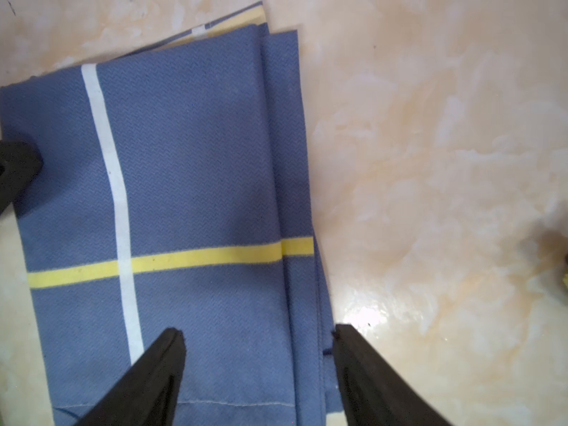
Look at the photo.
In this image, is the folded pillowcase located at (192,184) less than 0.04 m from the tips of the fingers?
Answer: No.
